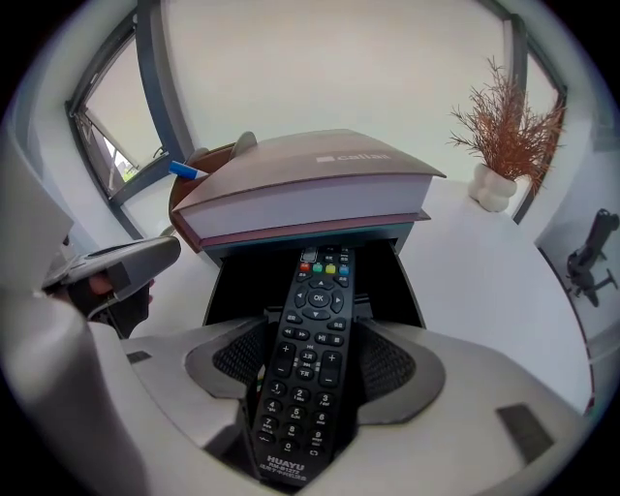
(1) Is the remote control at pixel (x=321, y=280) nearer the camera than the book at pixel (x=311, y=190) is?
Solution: nope
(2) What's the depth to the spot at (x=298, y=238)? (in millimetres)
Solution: 91 millimetres
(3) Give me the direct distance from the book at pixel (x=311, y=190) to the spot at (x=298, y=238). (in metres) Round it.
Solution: 0.03 metres
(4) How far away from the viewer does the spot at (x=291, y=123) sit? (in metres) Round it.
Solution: 0.45 metres
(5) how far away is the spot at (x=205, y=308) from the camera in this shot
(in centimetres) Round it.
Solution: 13 centimetres
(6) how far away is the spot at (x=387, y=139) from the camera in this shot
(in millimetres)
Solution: 486 millimetres
